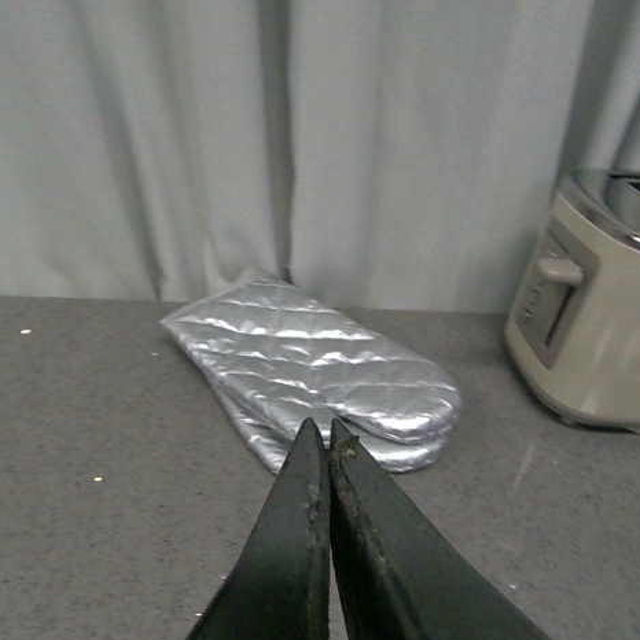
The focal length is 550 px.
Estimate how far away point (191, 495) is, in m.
0.42
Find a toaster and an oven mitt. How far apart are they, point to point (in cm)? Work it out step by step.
Toaster: pixel (602, 333), depth ≈ 42.5 cm
Oven mitt: pixel (284, 360), depth ≈ 50.8 cm
Difference in the image plane ≈ 24.6 cm
Depth difference = 50.8 − 42.5 = 8.3 cm
Total distance = √(difference in the image plane² + depth difference²) = √(24.6² + 8.3²) = 26.0 cm
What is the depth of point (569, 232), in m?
0.45
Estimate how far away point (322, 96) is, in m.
0.49
